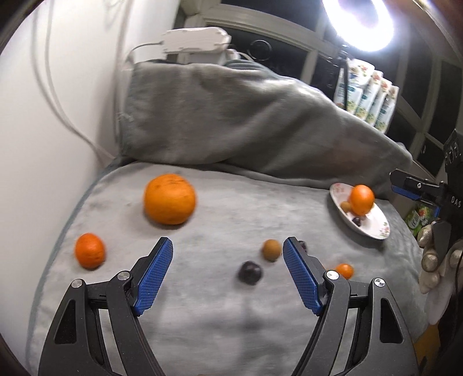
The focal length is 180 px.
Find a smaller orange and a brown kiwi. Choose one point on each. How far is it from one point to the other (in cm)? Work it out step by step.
Smaller orange: pixel (90, 251), depth ≈ 14.1 cm
Brown kiwi: pixel (271, 250), depth ≈ 20.9 cm
Difference in the image plane ≈ 20.2 cm
Depth difference = 20.9 - 14.1 = 6.8 cm
Distance = √(difference in the image plane² + depth difference²) = √(20.2² + 6.8²) = 21.3 cm
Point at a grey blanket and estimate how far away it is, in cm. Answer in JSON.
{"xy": [220, 324], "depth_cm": 13.9}
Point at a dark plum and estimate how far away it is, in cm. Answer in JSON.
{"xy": [250, 272], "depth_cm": 18.0}
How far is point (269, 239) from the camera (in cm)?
22.1
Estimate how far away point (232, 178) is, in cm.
34.1
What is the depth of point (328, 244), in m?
0.25
